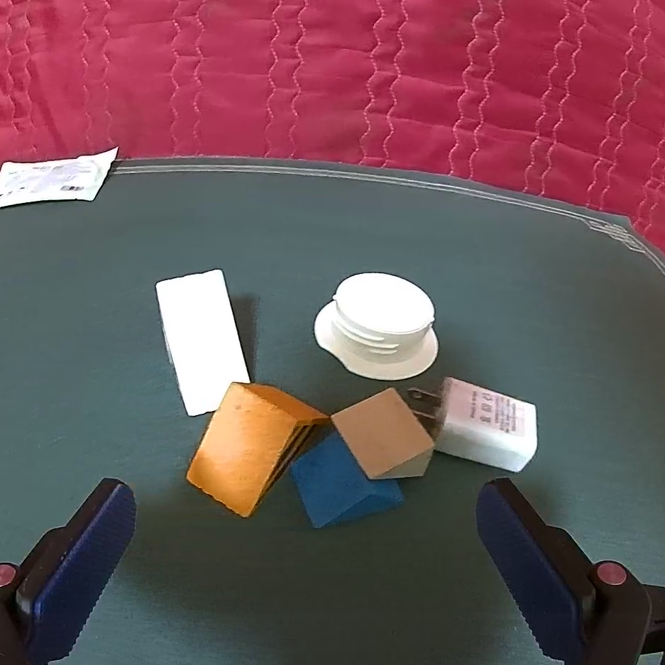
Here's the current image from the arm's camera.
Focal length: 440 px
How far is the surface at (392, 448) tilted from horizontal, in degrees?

11

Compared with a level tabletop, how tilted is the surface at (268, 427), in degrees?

43

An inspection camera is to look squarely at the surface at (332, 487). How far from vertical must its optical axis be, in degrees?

49

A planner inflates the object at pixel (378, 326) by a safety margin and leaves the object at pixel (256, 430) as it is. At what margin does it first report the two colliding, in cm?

5.1

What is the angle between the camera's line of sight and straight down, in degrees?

50

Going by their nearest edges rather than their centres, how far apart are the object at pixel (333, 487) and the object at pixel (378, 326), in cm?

5.6

